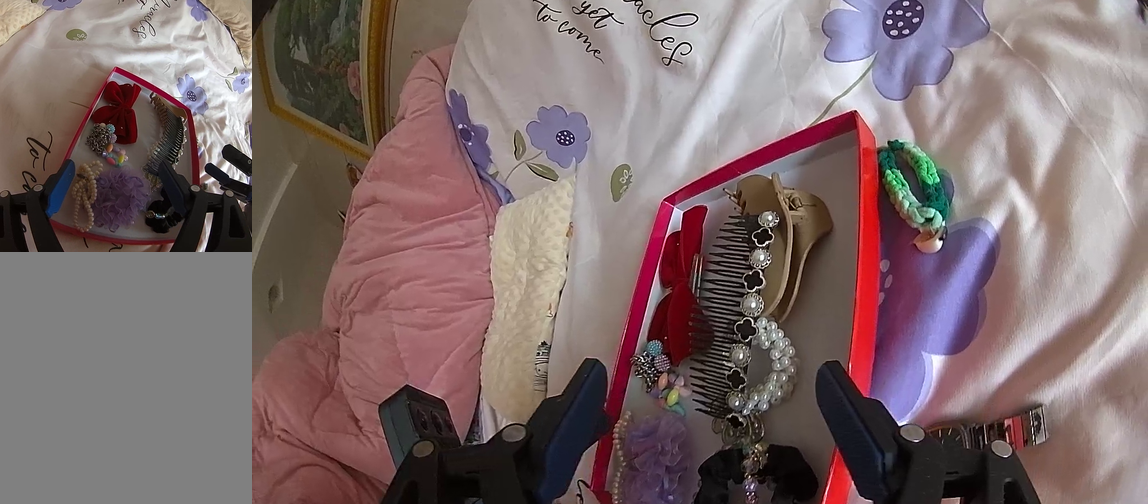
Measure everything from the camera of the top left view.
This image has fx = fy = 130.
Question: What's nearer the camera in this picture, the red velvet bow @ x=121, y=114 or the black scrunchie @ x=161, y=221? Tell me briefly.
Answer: The black scrunchie, I think.

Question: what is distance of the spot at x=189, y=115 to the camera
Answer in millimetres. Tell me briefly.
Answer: Around 296 millimetres.

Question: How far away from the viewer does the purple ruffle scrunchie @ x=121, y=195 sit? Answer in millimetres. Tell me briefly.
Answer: The depth is 128 millimetres.

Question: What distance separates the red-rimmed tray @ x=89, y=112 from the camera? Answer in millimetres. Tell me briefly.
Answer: About 170 millimetres.

